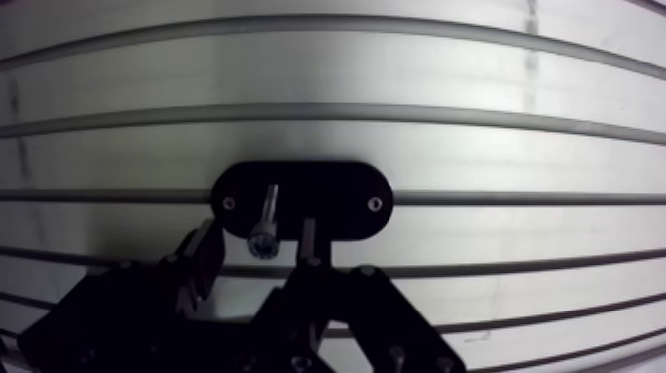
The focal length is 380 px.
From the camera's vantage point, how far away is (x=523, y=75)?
197mm

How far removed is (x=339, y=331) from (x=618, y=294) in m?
0.245

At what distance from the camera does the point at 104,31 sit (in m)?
0.187

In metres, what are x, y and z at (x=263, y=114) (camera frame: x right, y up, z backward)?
(-0.037, 0.046, -0.209)

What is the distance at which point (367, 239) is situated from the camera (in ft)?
0.755

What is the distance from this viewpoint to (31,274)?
9.55 inches

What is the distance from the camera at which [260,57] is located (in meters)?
0.195

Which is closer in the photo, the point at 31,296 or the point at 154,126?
the point at 154,126

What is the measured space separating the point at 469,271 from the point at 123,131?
24.3cm

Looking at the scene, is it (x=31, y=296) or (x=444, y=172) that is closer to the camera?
(x=444, y=172)

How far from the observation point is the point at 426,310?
9.78 inches

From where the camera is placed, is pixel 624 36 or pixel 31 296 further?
pixel 31 296

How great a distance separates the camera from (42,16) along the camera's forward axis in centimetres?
18.0

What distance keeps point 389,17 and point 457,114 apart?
0.068 meters

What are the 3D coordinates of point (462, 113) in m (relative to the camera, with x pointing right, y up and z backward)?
(0.078, 0.049, -0.210)

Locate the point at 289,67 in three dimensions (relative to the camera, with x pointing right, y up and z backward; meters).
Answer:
(-0.021, 0.070, -0.197)

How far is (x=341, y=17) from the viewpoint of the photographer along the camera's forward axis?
0.629ft

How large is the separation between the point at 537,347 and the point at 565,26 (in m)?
0.246

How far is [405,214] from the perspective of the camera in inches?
8.88

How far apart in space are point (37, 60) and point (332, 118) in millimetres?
211

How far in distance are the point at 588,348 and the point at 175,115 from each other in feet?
1.269
